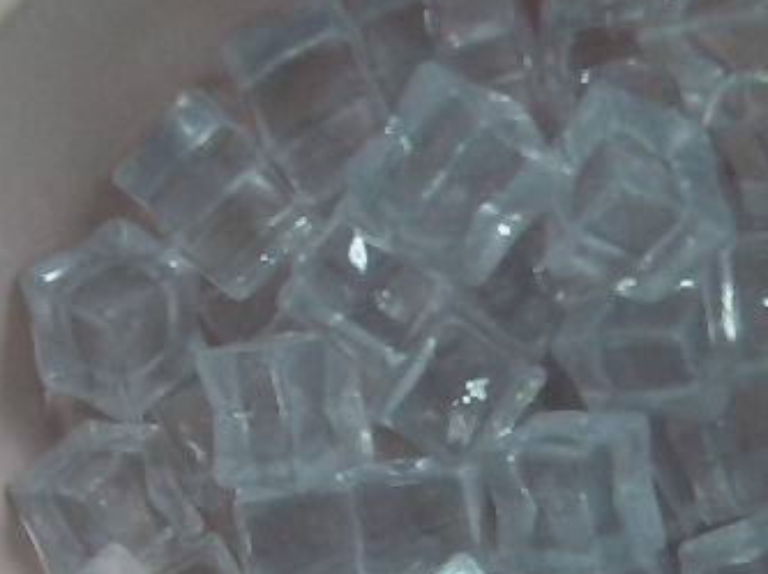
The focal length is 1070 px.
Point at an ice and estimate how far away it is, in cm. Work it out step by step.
Location: (199, 174)
Edges: (156, 129), (276, 265)
Size in pixels = sqrt((276 - 156)^2 + (265 - 129)^2) = 181 px
True size ≈ 2.9 cm
Distance = focal length * true size / size in pixels = 1070 * 2.9 / 181 = 17.1 cm
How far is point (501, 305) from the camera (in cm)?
17.1
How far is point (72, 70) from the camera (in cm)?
14.9
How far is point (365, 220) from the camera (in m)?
0.168
